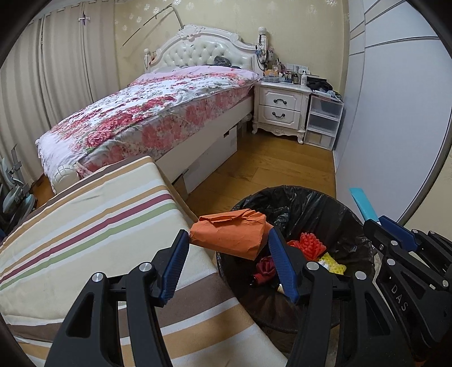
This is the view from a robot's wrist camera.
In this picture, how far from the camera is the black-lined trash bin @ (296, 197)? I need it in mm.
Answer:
327 millimeters
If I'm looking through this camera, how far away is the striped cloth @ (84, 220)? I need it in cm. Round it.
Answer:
19 centimeters
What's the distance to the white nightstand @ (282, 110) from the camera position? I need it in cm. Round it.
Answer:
145 centimeters
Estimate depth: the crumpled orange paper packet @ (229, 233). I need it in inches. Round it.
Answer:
4 inches
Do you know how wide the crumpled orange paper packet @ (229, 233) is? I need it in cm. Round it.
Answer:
3 centimeters
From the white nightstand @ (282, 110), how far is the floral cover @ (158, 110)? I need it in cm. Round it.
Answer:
121 centimeters
